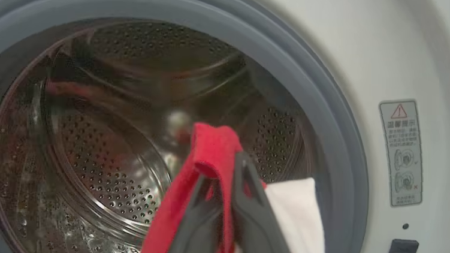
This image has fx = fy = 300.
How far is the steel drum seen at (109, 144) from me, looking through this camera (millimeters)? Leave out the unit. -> 561
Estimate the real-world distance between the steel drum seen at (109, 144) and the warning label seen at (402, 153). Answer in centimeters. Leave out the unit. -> 49.4
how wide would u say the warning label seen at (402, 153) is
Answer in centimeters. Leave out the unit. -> 2.6
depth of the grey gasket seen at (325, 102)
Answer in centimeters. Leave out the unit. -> 20.4
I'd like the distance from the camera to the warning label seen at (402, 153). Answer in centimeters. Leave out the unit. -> 21.6
